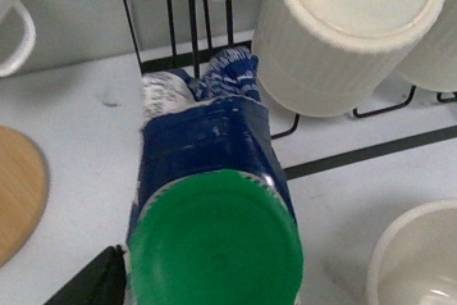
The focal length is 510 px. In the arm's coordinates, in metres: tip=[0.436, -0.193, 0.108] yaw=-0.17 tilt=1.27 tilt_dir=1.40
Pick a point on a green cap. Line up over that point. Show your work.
Green cap: at (215, 290)
Where the gripper would land: (285, 251)
Gap right in the image ≈ -0.013 m
Gap up in the image ≈ -0.015 m
Image right, in the arm's axes = (cos(yaw), sin(yaw)) = (cos(-0.17), sin(-0.17)) = (0.986, -0.169)
Image up, in the arm's axes = (-sin(yaw), cos(yaw)) = (0.169, 0.986)
Move = gap right × image right + gap up × image up = -0.013 × (0.986, -0.169) + (-0.015) × (0.169, 0.986) = (-0.015, -0.013) m
Target = tip + move = (0.436, -0.193) + (-0.015, -0.013) = (0.421, -0.206) m
Distance to move = √((-0.015)² + (-0.013)²) = 0.01985 m
Already lined up (within 0.02 m)? 0.01985 < 0.02, so yes
